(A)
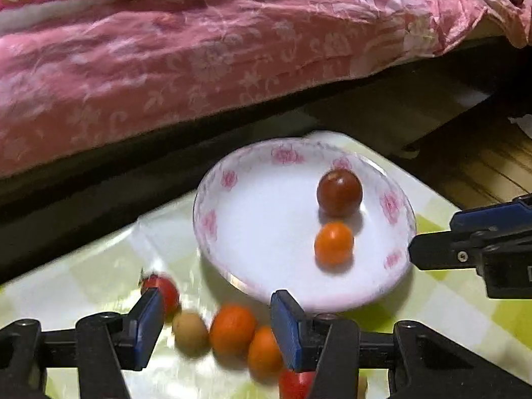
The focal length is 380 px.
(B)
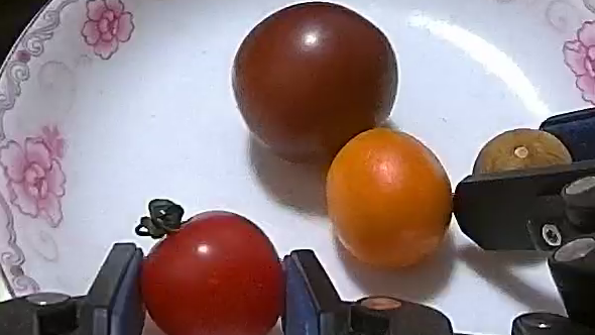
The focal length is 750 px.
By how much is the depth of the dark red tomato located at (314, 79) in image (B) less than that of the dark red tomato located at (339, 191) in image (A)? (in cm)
11.5 cm

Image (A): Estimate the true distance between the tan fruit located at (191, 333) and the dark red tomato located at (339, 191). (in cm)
16.3 cm

